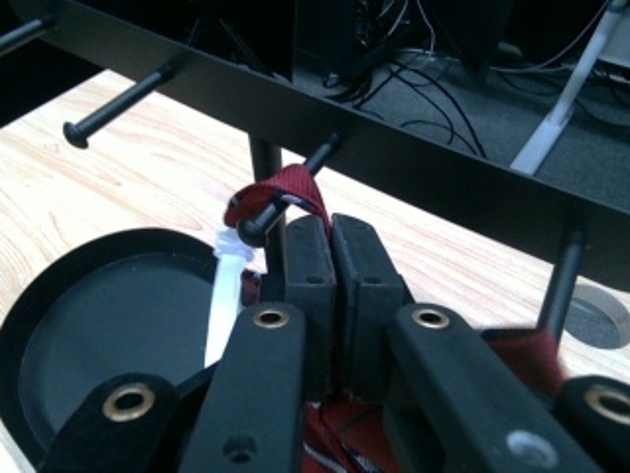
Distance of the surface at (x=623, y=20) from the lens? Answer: The surface at (x=623, y=20) is at a depth of 1.223 m.
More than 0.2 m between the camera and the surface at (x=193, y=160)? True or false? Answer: True
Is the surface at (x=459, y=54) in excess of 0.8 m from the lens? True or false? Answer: True
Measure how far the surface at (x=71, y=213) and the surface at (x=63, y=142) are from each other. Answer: The Euclidean distance from the surface at (x=71, y=213) to the surface at (x=63, y=142) measures 0.107 m.
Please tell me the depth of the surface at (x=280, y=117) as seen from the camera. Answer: The depth of the surface at (x=280, y=117) is 0.130 m.
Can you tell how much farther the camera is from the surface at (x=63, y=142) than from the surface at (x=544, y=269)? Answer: From the camera, the surface at (x=63, y=142) is more distant than the surface at (x=544, y=269) by 0.094 m.
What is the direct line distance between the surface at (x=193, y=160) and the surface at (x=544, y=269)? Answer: The vector from the surface at (x=193, y=160) to the surface at (x=544, y=269) has a length of 0.307 m.
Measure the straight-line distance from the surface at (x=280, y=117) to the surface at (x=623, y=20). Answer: The vector from the surface at (x=280, y=117) to the surface at (x=623, y=20) has a length of 1.497 m.
